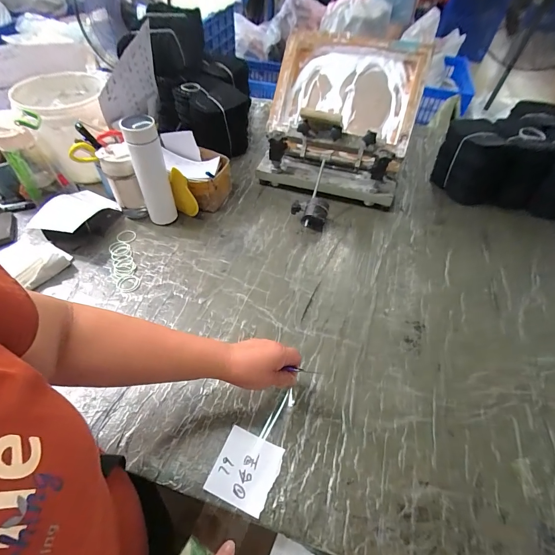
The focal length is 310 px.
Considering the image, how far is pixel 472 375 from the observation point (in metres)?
0.530

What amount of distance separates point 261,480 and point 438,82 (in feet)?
8.546

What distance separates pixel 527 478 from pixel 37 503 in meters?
0.572

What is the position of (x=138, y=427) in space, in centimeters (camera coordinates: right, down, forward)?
(-21.1, 22.8, 45.6)

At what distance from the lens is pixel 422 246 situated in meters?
0.738

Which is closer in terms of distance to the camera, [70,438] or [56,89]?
[70,438]

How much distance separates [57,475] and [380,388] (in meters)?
0.451

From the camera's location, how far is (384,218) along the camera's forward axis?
80.8 centimetres

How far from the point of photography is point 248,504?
15.61 inches

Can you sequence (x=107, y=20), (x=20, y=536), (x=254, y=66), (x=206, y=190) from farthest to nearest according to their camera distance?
(x=254, y=66) → (x=107, y=20) → (x=206, y=190) → (x=20, y=536)

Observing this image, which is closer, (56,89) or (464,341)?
(464,341)

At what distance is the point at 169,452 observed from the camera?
0.439 metres

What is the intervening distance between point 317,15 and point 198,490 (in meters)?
2.600

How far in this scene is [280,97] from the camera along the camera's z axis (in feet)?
2.674

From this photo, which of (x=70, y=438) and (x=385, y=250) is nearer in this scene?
(x=70, y=438)

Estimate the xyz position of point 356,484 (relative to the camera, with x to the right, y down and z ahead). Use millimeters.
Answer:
(110, 288, 417)

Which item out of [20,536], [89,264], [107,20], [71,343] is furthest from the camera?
[107,20]

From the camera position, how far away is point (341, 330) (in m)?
0.585

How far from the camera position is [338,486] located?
41.6 centimetres

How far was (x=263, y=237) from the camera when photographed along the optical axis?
29.71 inches

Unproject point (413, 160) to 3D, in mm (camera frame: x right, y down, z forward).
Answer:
(412, -353, 969)

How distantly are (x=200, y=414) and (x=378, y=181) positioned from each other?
0.651m

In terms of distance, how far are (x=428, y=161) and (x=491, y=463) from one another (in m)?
0.819
